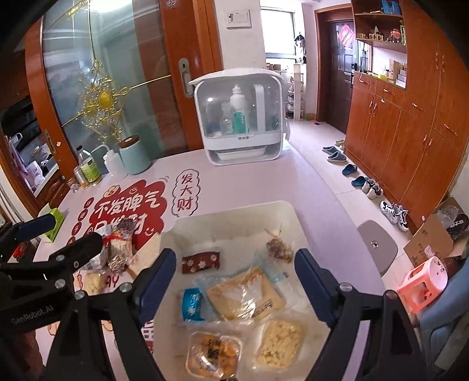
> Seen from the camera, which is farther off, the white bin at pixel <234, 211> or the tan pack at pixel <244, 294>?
the white bin
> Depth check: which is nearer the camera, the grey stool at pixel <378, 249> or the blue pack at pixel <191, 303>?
the blue pack
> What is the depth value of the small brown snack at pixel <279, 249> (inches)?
12.7 in
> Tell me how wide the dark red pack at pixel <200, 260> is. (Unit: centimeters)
3.6 cm
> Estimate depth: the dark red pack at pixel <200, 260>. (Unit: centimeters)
33.4 cm
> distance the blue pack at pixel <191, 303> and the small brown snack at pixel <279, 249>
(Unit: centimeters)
18.7 cm
